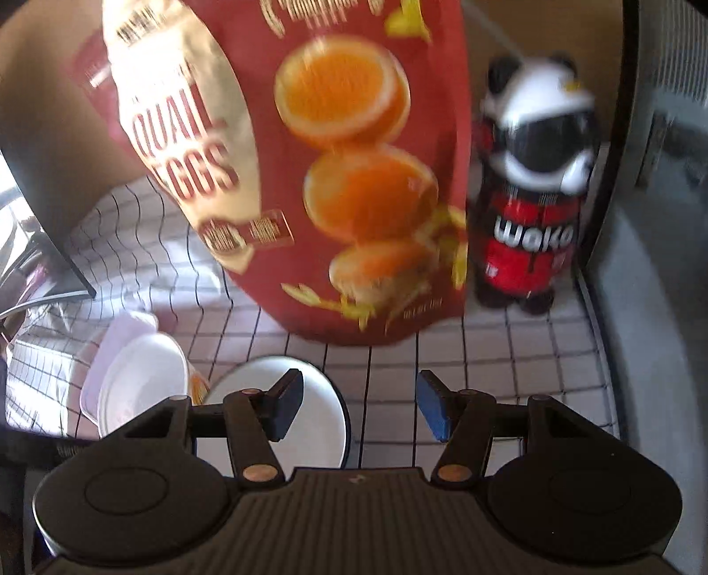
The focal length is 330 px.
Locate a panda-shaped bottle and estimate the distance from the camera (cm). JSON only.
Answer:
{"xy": [536, 190], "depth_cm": 18.9}

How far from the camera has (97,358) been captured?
1.203 ft

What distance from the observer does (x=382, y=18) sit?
0.12 meters

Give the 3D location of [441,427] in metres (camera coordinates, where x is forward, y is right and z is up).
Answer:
(0.093, 0.025, -0.040)

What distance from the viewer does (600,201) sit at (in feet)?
0.78

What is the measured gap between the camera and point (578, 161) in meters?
0.16

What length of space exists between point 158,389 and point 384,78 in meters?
0.37

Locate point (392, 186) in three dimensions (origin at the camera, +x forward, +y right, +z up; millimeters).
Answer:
(194, 21, 67)

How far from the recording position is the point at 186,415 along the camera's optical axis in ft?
0.24

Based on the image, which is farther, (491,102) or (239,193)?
(239,193)

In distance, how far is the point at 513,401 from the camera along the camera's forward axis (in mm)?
263

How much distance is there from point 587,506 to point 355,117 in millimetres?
190

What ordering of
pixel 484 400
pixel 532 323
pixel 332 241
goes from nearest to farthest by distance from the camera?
pixel 484 400 → pixel 332 241 → pixel 532 323

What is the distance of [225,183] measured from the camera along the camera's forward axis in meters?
0.20

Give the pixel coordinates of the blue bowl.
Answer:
(319,425)

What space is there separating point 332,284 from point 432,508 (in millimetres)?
219

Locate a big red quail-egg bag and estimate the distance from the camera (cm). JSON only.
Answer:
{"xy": [310, 177], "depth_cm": 19.2}

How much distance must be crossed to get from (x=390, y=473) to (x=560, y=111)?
197 millimetres

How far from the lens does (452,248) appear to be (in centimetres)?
24.3

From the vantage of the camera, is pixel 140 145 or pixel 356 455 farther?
pixel 356 455
